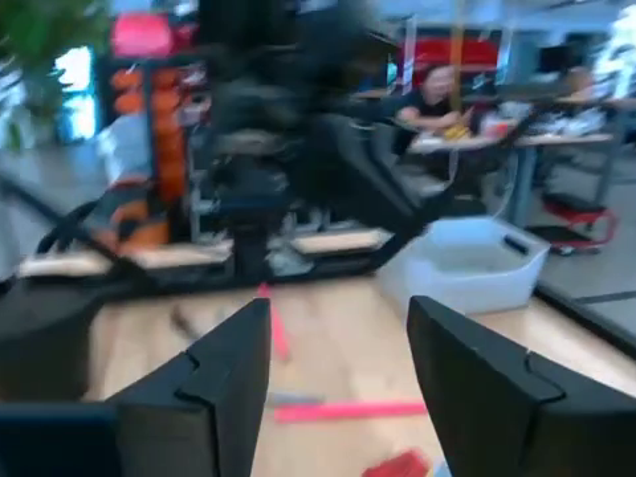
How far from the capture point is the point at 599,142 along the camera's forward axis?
9.439 feet

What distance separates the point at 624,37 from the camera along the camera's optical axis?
10.028ft

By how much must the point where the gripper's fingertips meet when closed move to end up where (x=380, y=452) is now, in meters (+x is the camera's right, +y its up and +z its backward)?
(0.045, -0.152, -0.232)

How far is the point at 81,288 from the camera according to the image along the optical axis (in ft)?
1.288

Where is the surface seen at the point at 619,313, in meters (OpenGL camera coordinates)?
(1.529, -0.380, -2.233)

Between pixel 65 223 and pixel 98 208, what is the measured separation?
182.6 cm

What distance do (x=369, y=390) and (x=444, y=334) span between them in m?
0.350

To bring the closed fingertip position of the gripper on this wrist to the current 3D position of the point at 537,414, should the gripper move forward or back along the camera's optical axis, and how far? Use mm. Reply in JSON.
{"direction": "back", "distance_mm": 51}

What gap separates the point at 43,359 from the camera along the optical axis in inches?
13.60

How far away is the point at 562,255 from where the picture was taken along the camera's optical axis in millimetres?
2929

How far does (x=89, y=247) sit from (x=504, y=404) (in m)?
0.554

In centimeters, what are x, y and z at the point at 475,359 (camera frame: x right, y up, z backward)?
(2.7, -2.1, -7.4)

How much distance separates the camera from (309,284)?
614 millimetres

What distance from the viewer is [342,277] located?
0.636 meters

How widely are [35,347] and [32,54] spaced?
22.6 cm

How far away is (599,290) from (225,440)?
2876mm

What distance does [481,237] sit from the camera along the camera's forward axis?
0.649 m

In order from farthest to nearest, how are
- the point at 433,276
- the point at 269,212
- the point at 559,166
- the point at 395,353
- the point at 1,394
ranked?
1. the point at 559,166
2. the point at 269,212
3. the point at 433,276
4. the point at 395,353
5. the point at 1,394

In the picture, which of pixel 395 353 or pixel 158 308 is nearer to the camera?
pixel 395 353

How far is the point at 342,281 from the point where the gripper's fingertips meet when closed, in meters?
0.515

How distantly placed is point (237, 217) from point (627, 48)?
3606 mm

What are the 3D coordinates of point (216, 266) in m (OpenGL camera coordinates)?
(-0.149, -0.041, -0.619)

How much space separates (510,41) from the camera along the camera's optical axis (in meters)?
3.808

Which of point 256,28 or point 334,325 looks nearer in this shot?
point 256,28

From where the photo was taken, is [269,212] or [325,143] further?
[269,212]

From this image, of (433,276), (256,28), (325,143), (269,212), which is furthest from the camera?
(269,212)

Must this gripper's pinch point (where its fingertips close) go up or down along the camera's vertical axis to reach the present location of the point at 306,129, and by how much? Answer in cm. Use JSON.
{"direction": "up", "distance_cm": 8.0}
